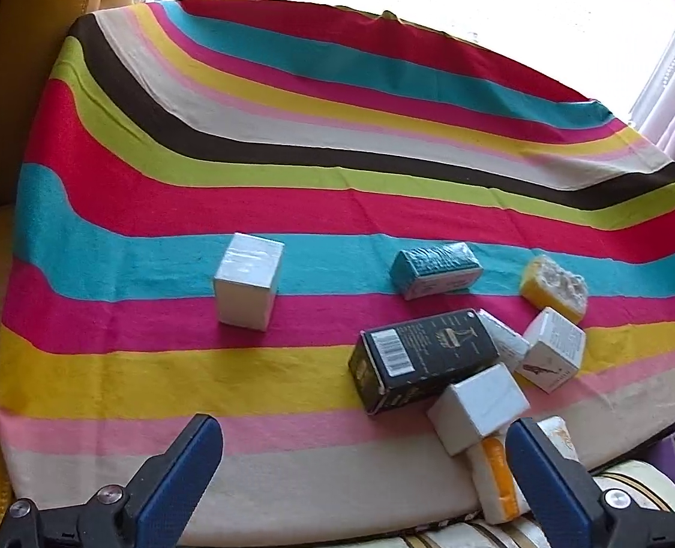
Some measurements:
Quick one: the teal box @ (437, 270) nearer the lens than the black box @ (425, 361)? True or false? False.
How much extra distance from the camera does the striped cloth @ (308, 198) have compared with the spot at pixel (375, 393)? 14.4 centimetres.
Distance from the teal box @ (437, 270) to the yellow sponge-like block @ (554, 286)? 11.8 centimetres.
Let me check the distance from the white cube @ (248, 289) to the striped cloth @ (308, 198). 15.4 centimetres.
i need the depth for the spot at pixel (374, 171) 39.4 centimetres.
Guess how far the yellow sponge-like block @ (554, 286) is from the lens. 28.2 centimetres.
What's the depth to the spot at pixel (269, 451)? 18.5 centimetres.
